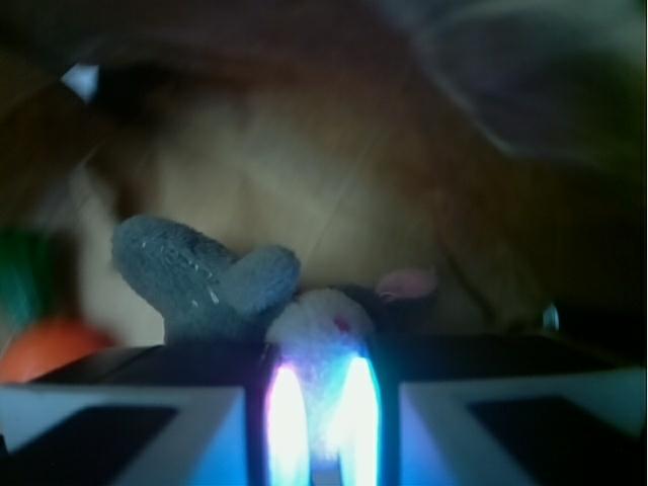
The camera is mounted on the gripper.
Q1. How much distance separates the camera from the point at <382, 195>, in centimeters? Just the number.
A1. 11.7

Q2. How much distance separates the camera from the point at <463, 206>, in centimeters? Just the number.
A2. 11.7

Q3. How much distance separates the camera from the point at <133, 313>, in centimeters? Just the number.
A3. 11.0

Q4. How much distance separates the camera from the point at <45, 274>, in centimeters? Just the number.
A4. 10.2

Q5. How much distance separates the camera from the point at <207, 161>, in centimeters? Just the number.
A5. 11.7

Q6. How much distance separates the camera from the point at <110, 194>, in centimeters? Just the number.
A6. 11.3

